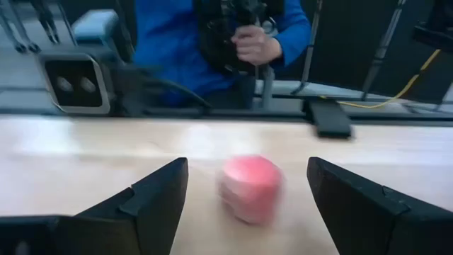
The true width of the ball is 1.1 in.
From the lens, the ball is about 3.8 in away.
